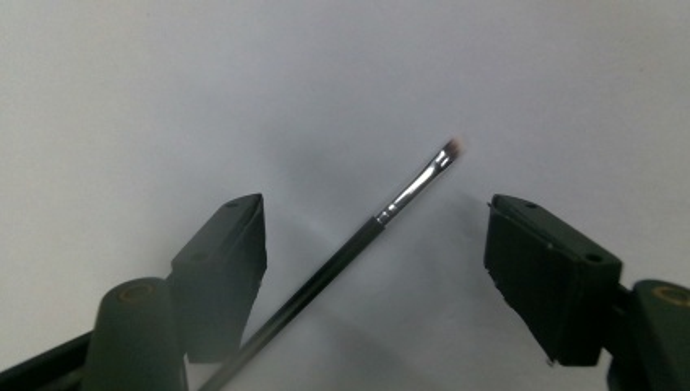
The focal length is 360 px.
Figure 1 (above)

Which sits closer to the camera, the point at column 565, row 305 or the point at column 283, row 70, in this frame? The point at column 565, row 305, it seems.
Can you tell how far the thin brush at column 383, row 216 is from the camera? The thin brush at column 383, row 216 sits about 12.1 cm away.
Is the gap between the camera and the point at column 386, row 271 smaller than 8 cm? No
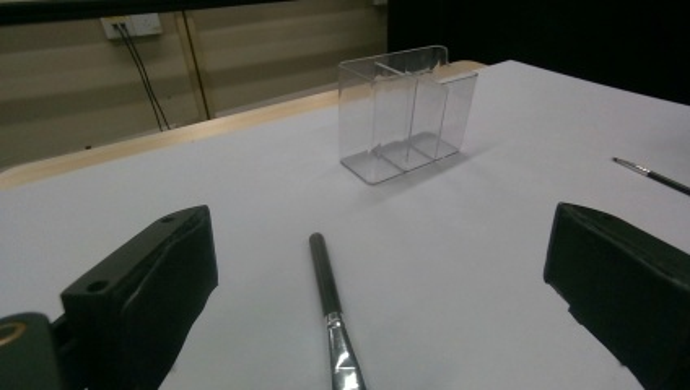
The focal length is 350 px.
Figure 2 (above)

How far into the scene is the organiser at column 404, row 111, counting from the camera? It's 30.6 cm away.
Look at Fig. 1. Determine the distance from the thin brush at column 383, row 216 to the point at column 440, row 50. That's roughly 5.7 cm.
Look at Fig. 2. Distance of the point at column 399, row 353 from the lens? It's about 20.1 cm away.
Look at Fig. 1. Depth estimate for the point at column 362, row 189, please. I'd estimate 12.1 cm.
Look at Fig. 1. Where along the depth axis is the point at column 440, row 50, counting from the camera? Roughly 11.4 cm.
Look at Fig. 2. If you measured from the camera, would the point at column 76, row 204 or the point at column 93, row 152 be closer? The nearer one is the point at column 76, row 204.
